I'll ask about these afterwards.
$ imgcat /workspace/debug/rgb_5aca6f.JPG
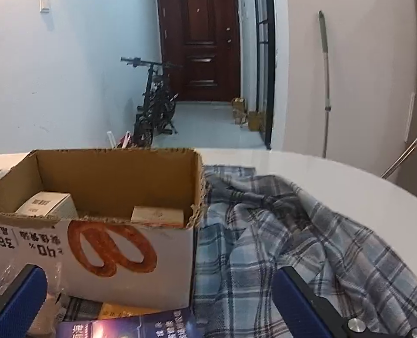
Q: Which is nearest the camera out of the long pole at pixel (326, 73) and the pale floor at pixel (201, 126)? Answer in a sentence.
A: Of the long pole at pixel (326, 73) and the pale floor at pixel (201, 126), the lower depth value goes to the long pole.
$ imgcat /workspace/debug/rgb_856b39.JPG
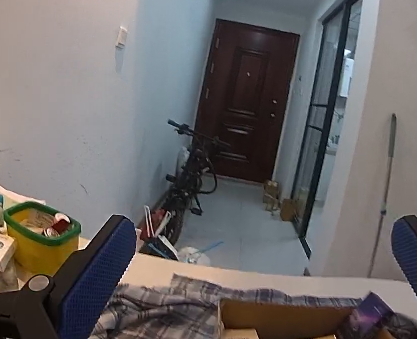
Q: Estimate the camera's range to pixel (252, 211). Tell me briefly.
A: The z-distance from the camera to pixel (252, 211) is 11 feet.
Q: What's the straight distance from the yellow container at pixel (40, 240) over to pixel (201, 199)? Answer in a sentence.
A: The segment joining the yellow container at pixel (40, 240) and pixel (201, 199) has a length of 10 feet.
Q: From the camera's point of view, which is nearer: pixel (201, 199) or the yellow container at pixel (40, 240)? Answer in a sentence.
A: Of pixel (201, 199) and the yellow container at pixel (40, 240), the lower depth value goes to the yellow container at pixel (40, 240).
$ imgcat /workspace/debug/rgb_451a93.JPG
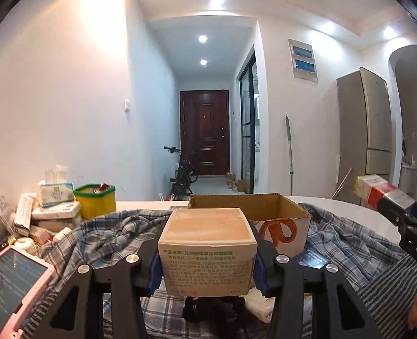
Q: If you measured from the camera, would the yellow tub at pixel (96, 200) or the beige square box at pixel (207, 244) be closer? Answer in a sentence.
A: Comparing the yellow tub at pixel (96, 200) with the beige square box at pixel (207, 244), the nearer to the camera is the beige square box.
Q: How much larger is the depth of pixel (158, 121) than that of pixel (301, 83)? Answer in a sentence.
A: From the viewpoint, pixel (158, 121) is farther than pixel (301, 83) by approximately 3 feet.
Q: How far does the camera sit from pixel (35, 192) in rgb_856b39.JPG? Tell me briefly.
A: Pixel (35, 192) in rgb_856b39.JPG is at a depth of 3 feet.
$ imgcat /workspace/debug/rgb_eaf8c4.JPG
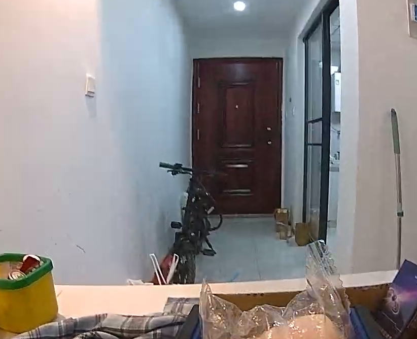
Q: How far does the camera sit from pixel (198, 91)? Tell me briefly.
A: The photo places pixel (198, 91) at a depth of 14 feet.
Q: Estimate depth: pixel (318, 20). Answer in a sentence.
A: By my estimate, pixel (318, 20) is 8 feet from the camera.
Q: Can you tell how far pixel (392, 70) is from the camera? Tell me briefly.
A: The camera sees pixel (392, 70) at a depth of 5 feet.
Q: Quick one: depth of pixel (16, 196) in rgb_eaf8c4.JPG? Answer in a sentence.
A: The range from the camera to pixel (16, 196) in rgb_eaf8c4.JPG is 3 feet.
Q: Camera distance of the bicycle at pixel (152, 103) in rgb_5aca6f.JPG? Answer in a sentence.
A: The camera depth at the bicycle at pixel (152, 103) in rgb_5aca6f.JPG is 8 feet.
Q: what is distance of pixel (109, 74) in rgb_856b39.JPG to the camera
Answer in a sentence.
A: The distance from the camera to pixel (109, 74) in rgb_856b39.JPG is 4 feet.
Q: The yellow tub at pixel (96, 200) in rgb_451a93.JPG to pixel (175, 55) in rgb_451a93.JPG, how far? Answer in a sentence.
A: As the crow flies, the yellow tub at pixel (96, 200) in rgb_451a93.JPG to pixel (175, 55) in rgb_451a93.JPG is 10 feet.
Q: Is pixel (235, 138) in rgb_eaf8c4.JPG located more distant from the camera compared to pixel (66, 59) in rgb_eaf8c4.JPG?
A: Yep.
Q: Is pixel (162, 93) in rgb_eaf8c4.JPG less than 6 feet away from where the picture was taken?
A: Nope.
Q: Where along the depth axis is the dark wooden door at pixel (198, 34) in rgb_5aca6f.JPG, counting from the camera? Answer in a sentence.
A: The dark wooden door at pixel (198, 34) in rgb_5aca6f.JPG sits 12 feet from the camera.
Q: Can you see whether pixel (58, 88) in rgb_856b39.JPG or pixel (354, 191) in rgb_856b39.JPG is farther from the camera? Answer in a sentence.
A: Of pixel (58, 88) in rgb_856b39.JPG and pixel (354, 191) in rgb_856b39.JPG, the one with the larger depth is pixel (354, 191) in rgb_856b39.JPG.
